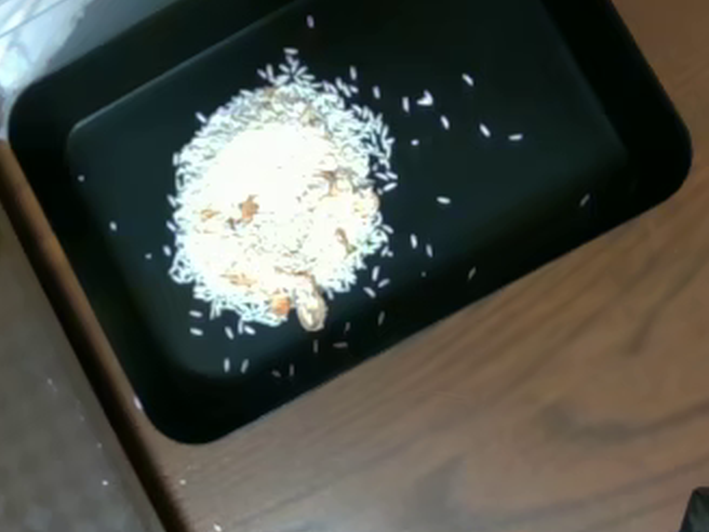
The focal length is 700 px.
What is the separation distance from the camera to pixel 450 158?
0.352 metres

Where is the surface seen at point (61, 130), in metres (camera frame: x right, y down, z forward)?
(-0.149, -0.069, 0.352)

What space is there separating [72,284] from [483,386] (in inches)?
8.41

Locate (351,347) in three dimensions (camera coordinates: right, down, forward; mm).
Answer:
(-2, 40, 343)

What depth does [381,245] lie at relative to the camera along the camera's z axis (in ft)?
1.141

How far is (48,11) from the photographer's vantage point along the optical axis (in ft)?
1.073

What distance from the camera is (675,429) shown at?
0.340 m

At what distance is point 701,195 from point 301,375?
213 millimetres

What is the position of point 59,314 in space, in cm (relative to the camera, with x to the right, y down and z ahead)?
(-15.1, 2.5, 35.2)

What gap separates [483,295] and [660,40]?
6.07 inches

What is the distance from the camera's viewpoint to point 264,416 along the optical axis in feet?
1.114

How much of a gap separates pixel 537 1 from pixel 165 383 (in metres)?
0.265

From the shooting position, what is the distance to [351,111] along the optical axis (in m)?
0.354

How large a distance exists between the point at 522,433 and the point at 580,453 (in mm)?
29

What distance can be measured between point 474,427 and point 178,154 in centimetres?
20.1

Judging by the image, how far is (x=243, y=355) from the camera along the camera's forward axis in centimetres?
34.7

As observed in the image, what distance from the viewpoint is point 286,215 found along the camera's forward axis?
1.148 feet

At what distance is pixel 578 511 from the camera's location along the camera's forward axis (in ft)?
1.111

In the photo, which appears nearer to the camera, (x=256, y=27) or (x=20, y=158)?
(x=20, y=158)

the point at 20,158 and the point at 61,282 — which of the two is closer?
the point at 20,158
